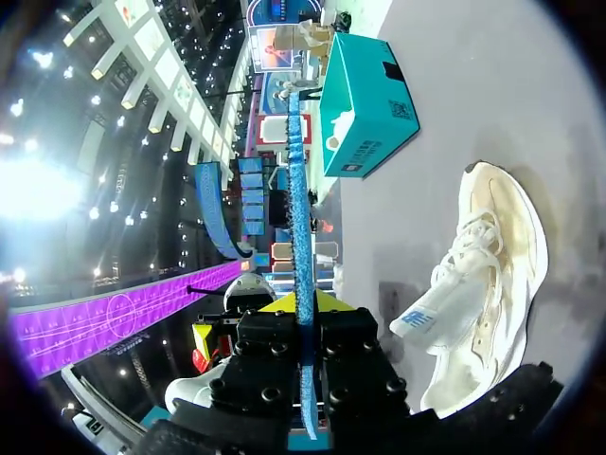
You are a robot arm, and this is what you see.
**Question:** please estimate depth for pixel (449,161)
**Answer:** Maybe 0.25 metres.

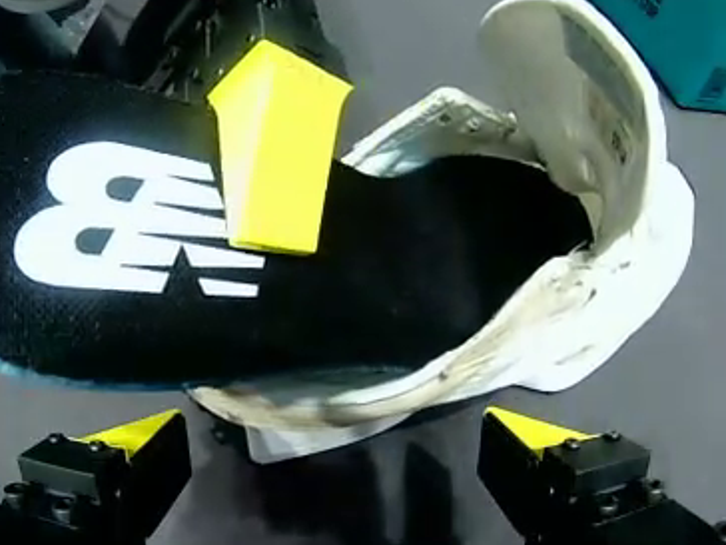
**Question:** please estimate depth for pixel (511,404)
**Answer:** Maybe 0.20 metres.

